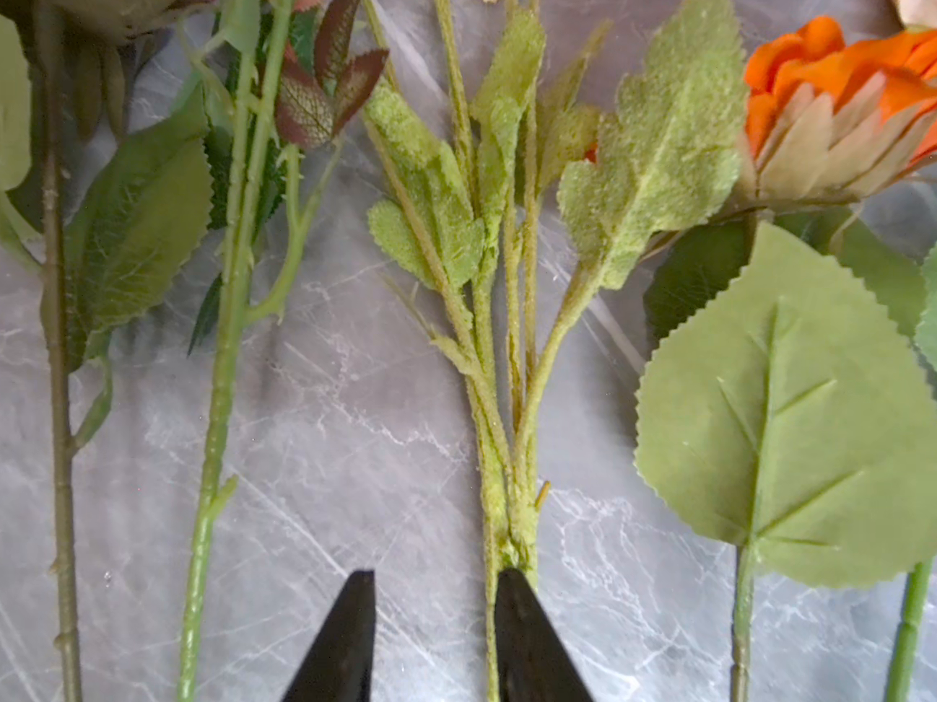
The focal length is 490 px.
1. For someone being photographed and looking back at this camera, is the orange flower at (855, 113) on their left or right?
left
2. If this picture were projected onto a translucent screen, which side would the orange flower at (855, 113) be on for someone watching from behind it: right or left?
left
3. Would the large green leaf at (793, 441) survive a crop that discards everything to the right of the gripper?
no
